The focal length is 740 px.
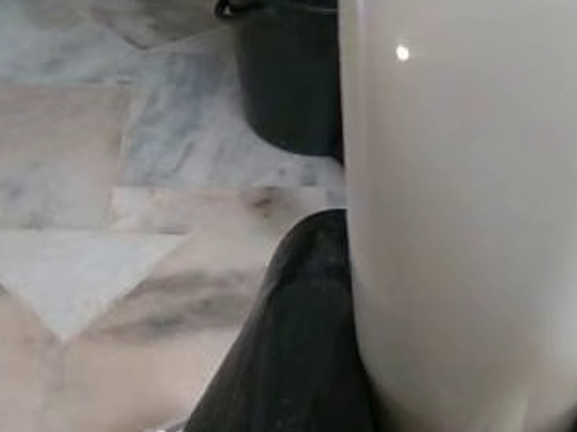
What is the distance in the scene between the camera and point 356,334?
6.6cm

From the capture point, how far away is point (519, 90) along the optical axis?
0.07 meters

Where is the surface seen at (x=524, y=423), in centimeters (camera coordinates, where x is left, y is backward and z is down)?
(-2.1, -6.2, 1.8)

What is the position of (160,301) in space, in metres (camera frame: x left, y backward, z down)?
(0.157, -0.935, 0.106)

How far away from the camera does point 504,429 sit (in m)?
0.06

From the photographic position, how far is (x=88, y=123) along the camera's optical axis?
114.6 centimetres

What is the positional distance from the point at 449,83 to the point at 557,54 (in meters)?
0.01

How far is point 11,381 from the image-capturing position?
34.32 inches

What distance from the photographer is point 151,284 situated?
3.120ft

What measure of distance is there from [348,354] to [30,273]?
958mm

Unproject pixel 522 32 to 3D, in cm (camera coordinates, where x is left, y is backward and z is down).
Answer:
(-2.3, -7.1, -1.8)

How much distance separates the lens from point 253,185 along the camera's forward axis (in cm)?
106.2

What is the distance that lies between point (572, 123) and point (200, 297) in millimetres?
881

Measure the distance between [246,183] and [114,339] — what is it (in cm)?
29.2

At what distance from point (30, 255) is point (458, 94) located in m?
0.97

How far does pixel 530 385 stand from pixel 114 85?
3.957ft

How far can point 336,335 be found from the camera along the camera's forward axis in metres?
0.07

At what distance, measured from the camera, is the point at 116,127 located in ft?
3.75
